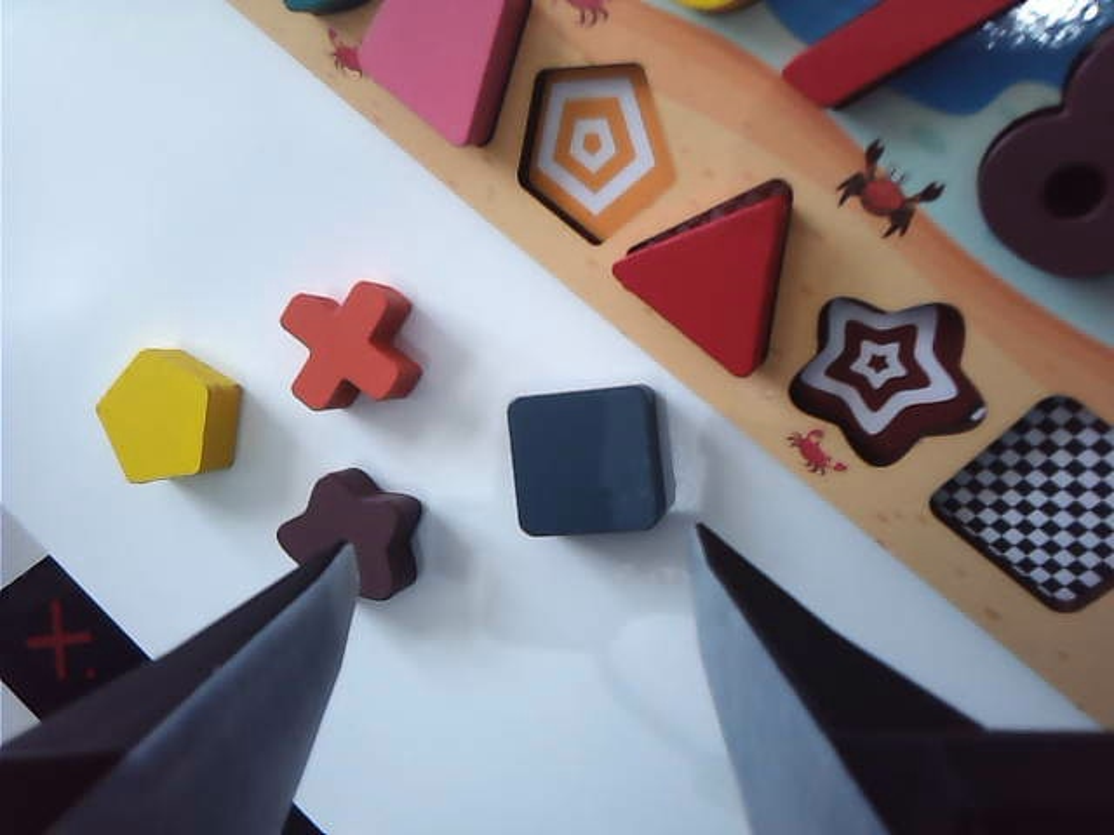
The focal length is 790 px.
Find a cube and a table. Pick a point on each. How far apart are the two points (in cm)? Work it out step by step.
Cube: pixel (590, 460), depth ≈ 17.1 cm
Table: pixel (157, 193), depth ≈ 20.4 cm
Difference across the image ≈ 12.9 cm
Depth difference = 20.4 - 17.1 = 3.3 cm
Total distance = sqrt(difference across the image^2 + depth difference^2) = sqrt(12.9^2 + 3.3^2) = 13.3 cm
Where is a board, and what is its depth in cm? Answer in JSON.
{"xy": [838, 503], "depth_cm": 17.0}
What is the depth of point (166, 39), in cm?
19.5
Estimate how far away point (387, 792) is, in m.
0.204
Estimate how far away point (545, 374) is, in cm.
18.6
